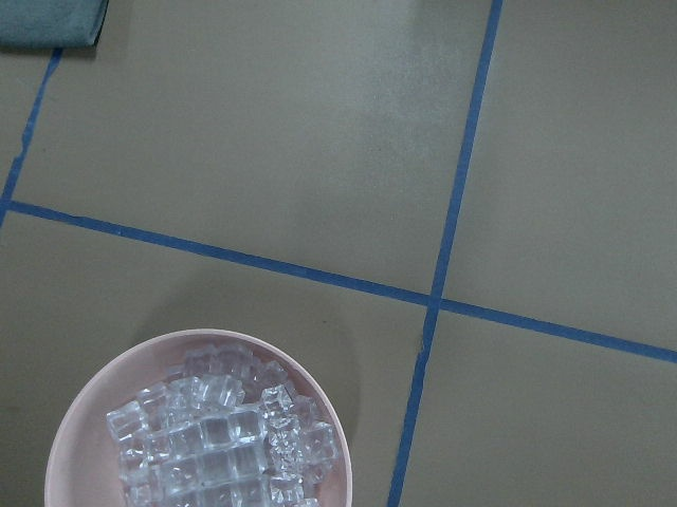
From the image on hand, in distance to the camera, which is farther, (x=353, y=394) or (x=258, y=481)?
(x=353, y=394)

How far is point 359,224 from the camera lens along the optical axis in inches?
17.38

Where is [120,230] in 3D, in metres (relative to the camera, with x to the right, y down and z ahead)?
(-0.200, -0.019, 0.445)

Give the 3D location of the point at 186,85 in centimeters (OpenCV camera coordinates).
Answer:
(-14.6, -15.9, 46.6)

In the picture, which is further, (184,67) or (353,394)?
(184,67)

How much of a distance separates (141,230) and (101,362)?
0.12 meters

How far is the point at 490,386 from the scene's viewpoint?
16.43 inches

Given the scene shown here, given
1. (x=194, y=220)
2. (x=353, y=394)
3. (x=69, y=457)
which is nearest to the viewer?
(x=69, y=457)

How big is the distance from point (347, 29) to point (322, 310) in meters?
0.27

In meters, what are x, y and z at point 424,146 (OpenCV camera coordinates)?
(0.078, -0.098, 0.452)

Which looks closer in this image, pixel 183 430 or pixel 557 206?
pixel 183 430

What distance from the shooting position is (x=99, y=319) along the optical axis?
432 millimetres

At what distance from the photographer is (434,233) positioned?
43.9 centimetres

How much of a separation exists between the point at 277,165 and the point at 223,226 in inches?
2.95

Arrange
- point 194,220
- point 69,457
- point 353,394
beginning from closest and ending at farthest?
point 69,457 → point 353,394 → point 194,220

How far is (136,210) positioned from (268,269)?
0.13m

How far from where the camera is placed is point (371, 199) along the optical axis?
0.45 meters

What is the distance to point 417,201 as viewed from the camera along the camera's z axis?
444mm

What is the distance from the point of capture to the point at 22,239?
1.462 ft

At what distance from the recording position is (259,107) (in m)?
0.46

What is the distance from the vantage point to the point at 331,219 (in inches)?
17.43

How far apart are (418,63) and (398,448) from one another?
0.35 metres

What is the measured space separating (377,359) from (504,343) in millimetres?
110
